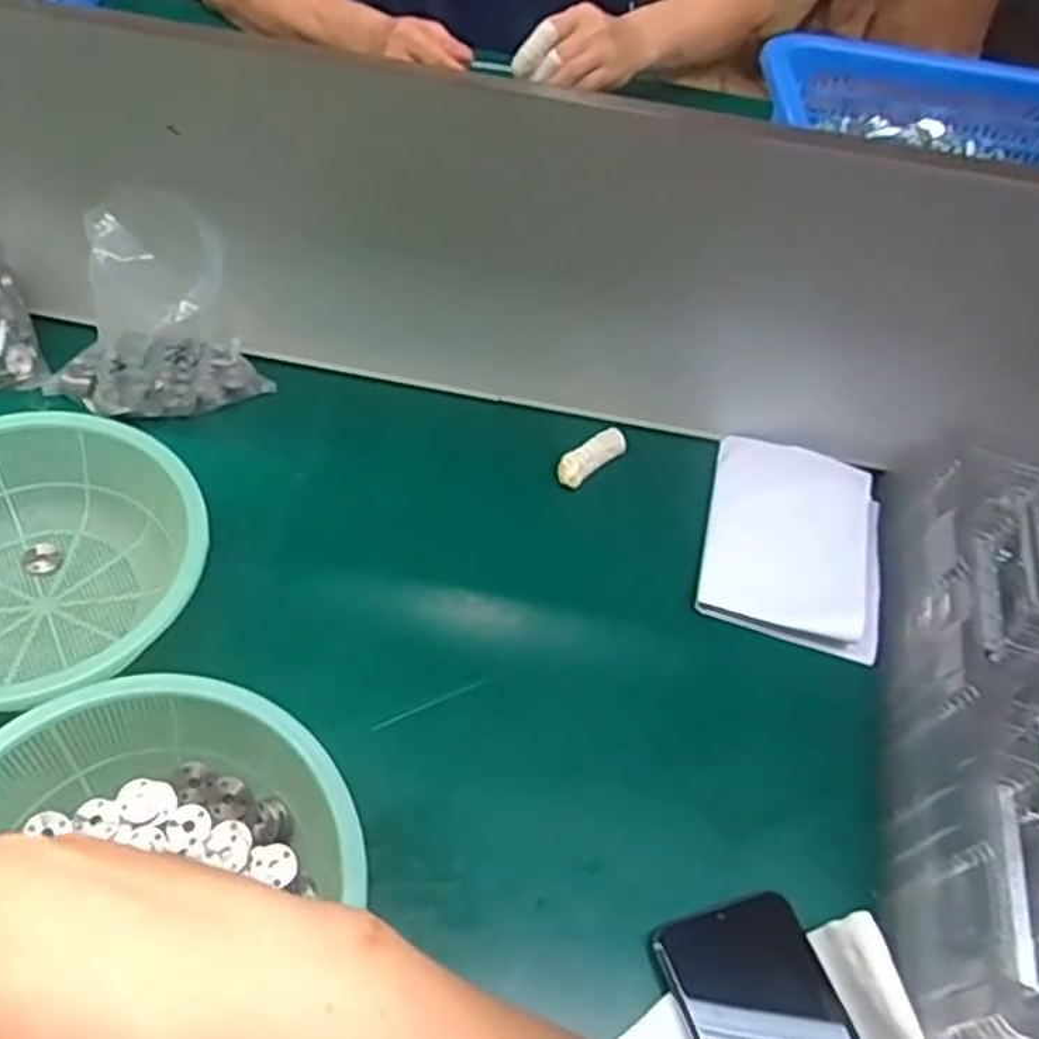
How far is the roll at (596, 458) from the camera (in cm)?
59.2
